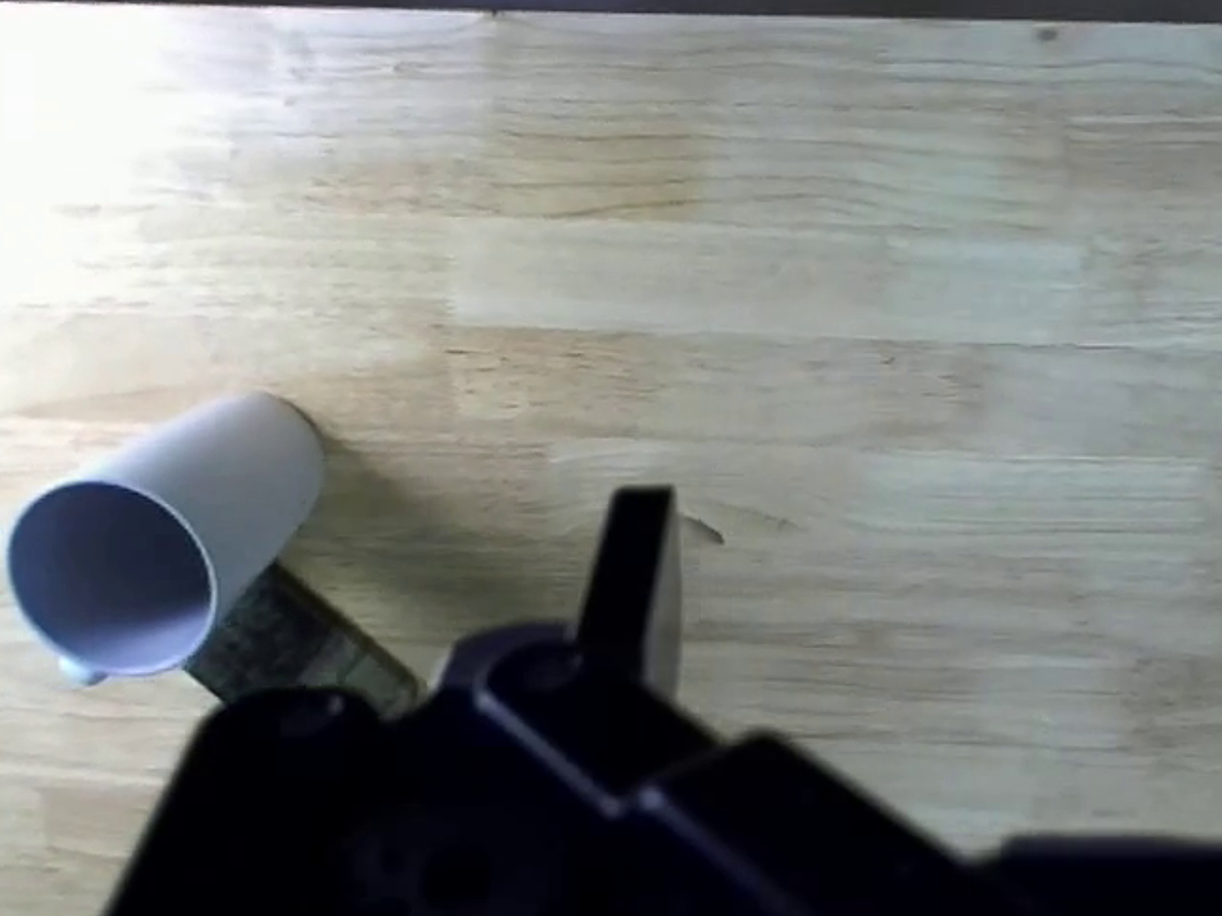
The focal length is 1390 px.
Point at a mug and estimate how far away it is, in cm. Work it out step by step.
Position in the image: (148, 541)
Edge pixels: (29, 623), (321, 461)
Apparent span = sqrt((321 - 29)**2 + (623 - 461)**2) = 334 px
Actual span ~ 13.4 cm
Depth = focal length * actual span / apparent span = 1390 * 13.4 / 334 = 55.8 cm
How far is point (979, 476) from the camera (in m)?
0.63
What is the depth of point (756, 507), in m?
0.64
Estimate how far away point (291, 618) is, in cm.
66.5
